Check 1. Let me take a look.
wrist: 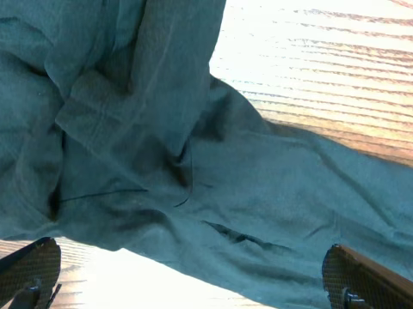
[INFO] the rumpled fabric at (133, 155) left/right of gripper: left
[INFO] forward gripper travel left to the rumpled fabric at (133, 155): 11 cm
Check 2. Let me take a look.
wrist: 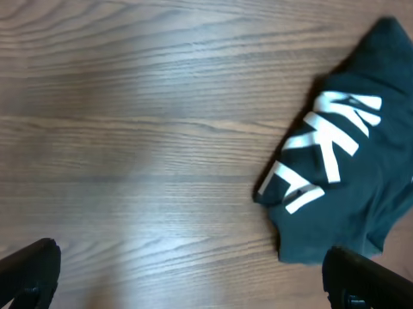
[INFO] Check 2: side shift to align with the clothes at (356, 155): right: 19 cm
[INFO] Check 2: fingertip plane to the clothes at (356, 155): 22 cm
